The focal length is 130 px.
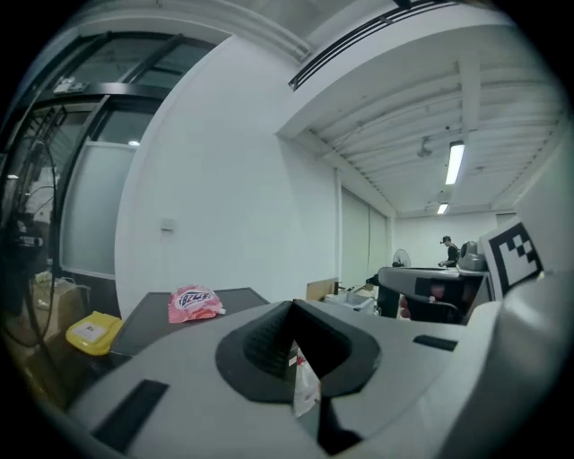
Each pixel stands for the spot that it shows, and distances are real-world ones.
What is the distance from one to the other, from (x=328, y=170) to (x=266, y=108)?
120.2 cm

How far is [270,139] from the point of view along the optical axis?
1.287 m

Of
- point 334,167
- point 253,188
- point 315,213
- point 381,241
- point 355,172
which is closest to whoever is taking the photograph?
point 253,188

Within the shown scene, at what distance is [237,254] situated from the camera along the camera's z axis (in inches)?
41.48

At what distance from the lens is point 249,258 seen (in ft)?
3.655

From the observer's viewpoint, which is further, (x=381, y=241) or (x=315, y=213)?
(x=381, y=241)

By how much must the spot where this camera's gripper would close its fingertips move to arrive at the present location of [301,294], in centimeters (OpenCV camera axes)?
(13.7, 65.6, 132.9)

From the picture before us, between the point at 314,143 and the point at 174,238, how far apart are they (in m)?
1.860

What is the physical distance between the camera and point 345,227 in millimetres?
2452

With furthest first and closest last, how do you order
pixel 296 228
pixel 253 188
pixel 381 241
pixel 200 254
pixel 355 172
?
pixel 381 241
pixel 355 172
pixel 296 228
pixel 253 188
pixel 200 254

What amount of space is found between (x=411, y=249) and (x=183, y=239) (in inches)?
224.59

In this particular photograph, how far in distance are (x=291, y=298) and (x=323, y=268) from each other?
0.584 metres

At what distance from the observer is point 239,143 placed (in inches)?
42.69

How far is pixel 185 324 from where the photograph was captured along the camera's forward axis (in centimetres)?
34.4

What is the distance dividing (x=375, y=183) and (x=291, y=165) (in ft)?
7.741

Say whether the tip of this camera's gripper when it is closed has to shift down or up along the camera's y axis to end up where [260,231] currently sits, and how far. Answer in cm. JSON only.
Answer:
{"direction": "up", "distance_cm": 5.2}

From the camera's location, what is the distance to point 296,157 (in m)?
1.504

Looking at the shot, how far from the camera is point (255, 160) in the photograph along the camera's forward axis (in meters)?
1.179

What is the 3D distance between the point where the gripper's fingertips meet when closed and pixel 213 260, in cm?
102.5

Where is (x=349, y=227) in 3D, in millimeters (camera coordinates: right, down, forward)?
(1190, -86, 2538)

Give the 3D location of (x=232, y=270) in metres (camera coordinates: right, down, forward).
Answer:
(-0.452, 0.312, 1.023)

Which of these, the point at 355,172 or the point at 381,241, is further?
the point at 381,241

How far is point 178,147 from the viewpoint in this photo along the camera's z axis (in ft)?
2.534

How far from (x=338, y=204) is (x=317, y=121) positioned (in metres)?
1.188

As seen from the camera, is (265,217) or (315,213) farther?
(315,213)

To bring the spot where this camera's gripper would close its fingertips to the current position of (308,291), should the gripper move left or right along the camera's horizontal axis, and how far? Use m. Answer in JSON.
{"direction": "right", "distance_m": 0.213}

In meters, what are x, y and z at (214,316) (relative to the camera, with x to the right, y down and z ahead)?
(-0.286, 0.330, 0.434)
